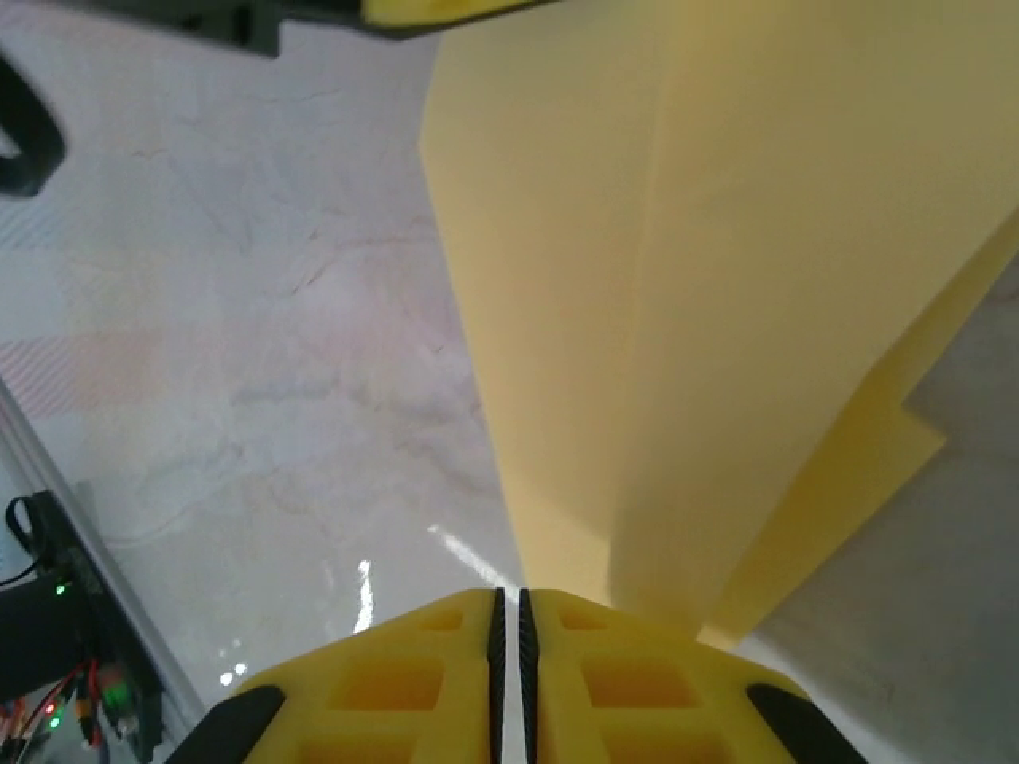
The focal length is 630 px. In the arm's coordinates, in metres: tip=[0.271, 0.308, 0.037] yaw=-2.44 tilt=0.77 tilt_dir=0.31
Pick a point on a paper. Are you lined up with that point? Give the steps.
Paper: pixel (749, 255)
Spot straight below the gripper: (603, 562)
Error right in the image: about 0.023 m
Error up in the image: about 0.052 m
Image right, in the arm's axes = (cos(yaw), sin(yaw)) = (cos(-2.44), sin(-2.44)) = (-0.764, -0.645)
Image up, in the arm's axes = (-sin(yaw), cos(yaw)) = (0.645, -0.764)
Move = error right * image right + error up * image up = 0.023 * (-0.764, -0.645) + 0.052 * (0.645, -0.764) = (0.016, -0.055) m
Goal = tip + move = (0.271, 0.308) + (0.016, -0.055) = (0.287, 0.253) m
Distance to move = sqrt(0.016^2 + (-0.055)^2) = 0.057 m
Lined up (within 0.02 m)? 0.057 >= 0.02, so no
